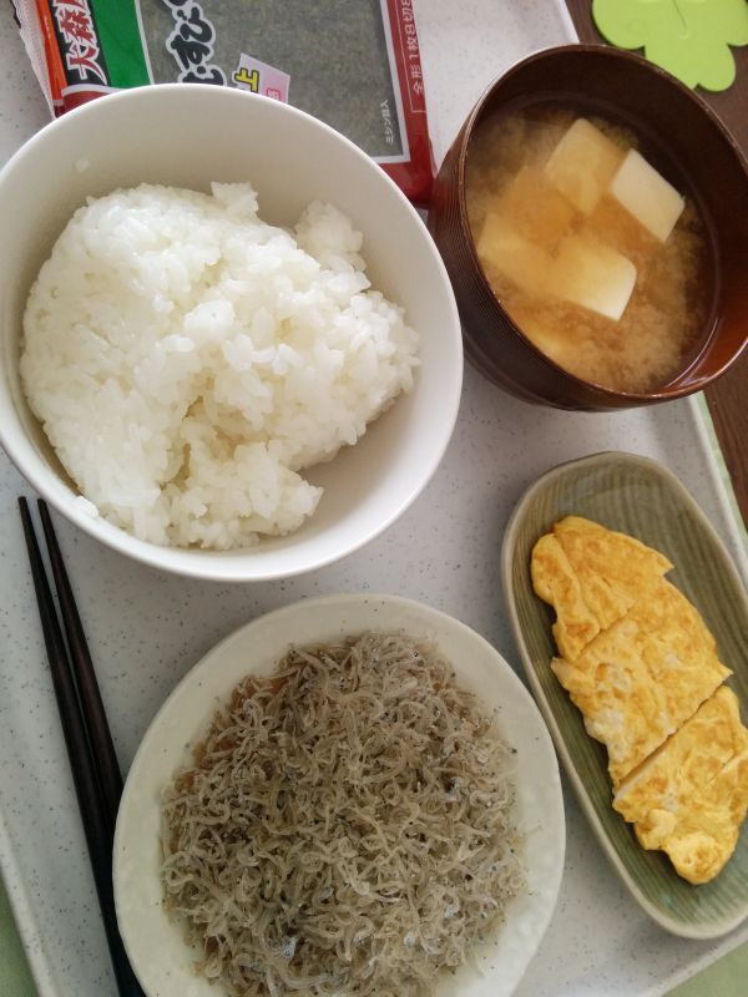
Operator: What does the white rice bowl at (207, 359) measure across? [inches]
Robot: Close to 4 inches.
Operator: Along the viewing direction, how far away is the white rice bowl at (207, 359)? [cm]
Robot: 34 centimetres.
